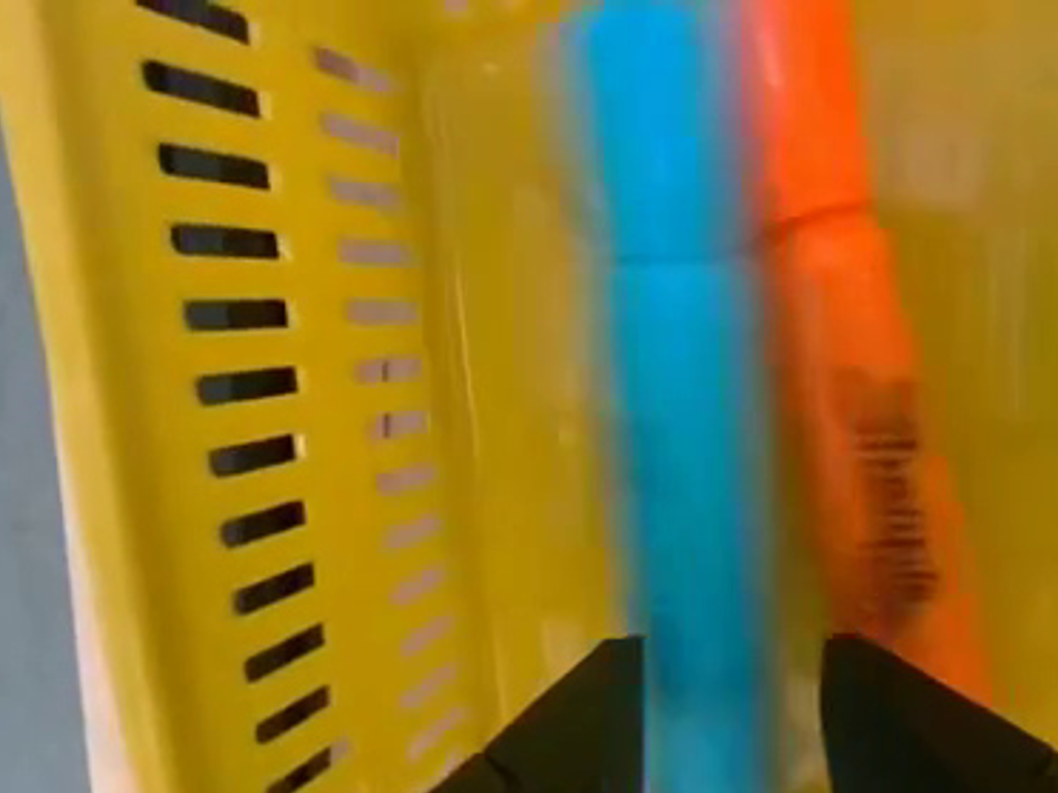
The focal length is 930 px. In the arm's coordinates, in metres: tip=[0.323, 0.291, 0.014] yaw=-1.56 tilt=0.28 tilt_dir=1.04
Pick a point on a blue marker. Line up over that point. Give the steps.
Blue marker: pixel (680, 454)
Going straight down, the gripper lands at: (741, 683)
Error right in the picture ≈ -0.006 m
Error up in the picture ≈ 0.028 m
Picture right, in the arm's axes = (cos(yaw), sin(yaw)) = (cos(-1.56), sin(-1.56)) = (0.011, -1.000)
Picture up, in the arm's axes = (-sin(yaw), cos(yaw)) = (1.000, 0.011)
Move = error right * picture right + error up * picture up = -0.006 * (0.011, -1.000) + 0.028 * (1.000, 0.011) = (0.028, 0.006) m
Target = tip + move = (0.323, 0.291) + (0.028, 0.006) = (0.351, 0.297) m
Distance to move = sqrt(0.028^2 + 0.006^2) = 0.029 m
Lined up to begin with (within 0.02 m)? 0.029 >= 0.02, so no
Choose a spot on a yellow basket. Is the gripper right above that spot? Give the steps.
Yellow basket: pixel (252, 429)
Going straight down, the gripper lands at: (741, 683)
Error right in the picture ≈ -0.043 m
Error up in the picture ≈ 0.032 m
Picture right, in the arm's axes = (cos(yaw), sin(yaw)) = (cos(-1.56), sin(-1.56)) = (0.011, -1.000)
Picture up, in the arm's axes = (-sin(yaw), cos(yaw)) = (1.000, 0.011)
Move = error right * picture right + error up * picture up = -0.043 * (0.011, -1.000) + 0.032 * (1.000, 0.011) = (0.032, 0.043) m
Target = tip + move = (0.323, 0.291) + (0.032, 0.043) = (0.355, 0.334) m
Distance to move = sqrt(0.032^2 + 0.043^2) = 0.054 m
Lined up (within 0.02 m)? 0.054 >= 0.02, so no
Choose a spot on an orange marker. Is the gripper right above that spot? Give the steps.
Orange marker: pixel (836, 372)
Going straight down, the gripper lands at: (741, 683)
Error right in the picture ≈ 0.010 m
Error up in the picture ≈ 0.037 m
Picture right, in the arm's axes = (cos(yaw), sin(yaw)) = (cos(-1.56), sin(-1.56)) = (0.011, -1.000)
Picture up, in the arm's axes = (-sin(yaw), cos(yaw)) = (1.000, 0.011)
Move = error right * picture right + error up * picture up = 0.010 * (0.011, -1.000) + 0.037 * (1.000, 0.011) = (0.037, -0.010) m
Target = tip + move = (0.323, 0.291) + (0.037, -0.010) = (0.360, 0.281) m
Distance to move = sqrt(0.037^2 + (-0.010)^2) = 0.038 m
Lined up (within 0.02 m)? 0.038 >= 0.02, so no
